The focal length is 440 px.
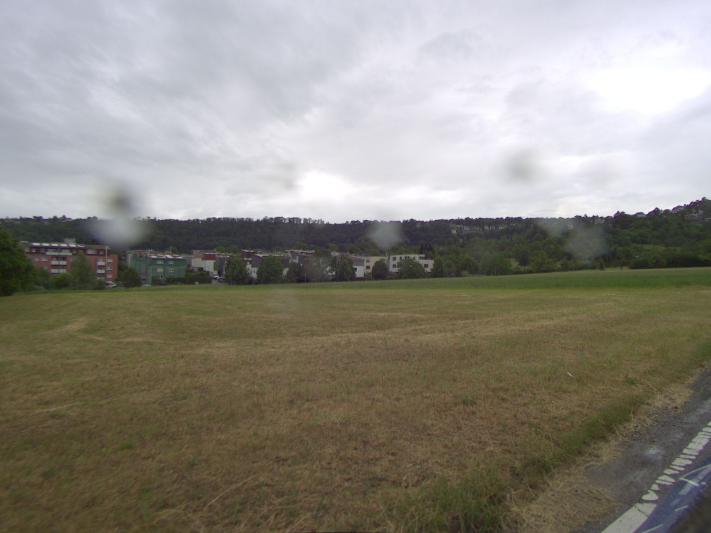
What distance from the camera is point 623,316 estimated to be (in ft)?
42.9

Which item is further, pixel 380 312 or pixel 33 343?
pixel 380 312

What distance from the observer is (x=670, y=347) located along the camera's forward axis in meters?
8.12

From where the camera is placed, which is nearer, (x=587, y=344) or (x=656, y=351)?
(x=656, y=351)

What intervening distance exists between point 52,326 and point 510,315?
13.5m

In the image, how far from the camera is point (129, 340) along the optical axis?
9.42 m

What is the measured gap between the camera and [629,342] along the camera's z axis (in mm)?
8727

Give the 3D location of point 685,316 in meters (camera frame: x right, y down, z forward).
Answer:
(9.51, 1.40, 13.09)

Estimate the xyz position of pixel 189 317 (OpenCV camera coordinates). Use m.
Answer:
(-5.40, 1.59, 14.13)

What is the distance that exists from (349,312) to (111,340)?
25.6 ft

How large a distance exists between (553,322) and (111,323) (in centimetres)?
1222

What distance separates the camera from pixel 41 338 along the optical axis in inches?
398

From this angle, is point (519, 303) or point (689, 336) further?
point (519, 303)

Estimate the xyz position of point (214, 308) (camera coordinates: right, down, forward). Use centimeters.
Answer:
(-578, 168, 1792)

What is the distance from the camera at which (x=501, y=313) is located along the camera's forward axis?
14454mm

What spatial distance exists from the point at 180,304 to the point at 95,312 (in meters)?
5.57

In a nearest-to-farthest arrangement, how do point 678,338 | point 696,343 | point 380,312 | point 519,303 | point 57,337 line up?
point 696,343 → point 678,338 → point 57,337 → point 380,312 → point 519,303

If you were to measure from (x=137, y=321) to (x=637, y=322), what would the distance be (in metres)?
14.2

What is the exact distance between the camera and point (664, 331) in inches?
414

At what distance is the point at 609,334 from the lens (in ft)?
31.9

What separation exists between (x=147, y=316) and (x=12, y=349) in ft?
18.8

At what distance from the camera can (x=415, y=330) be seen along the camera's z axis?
10.2 meters

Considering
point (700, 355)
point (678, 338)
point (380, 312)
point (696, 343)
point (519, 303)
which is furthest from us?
point (519, 303)
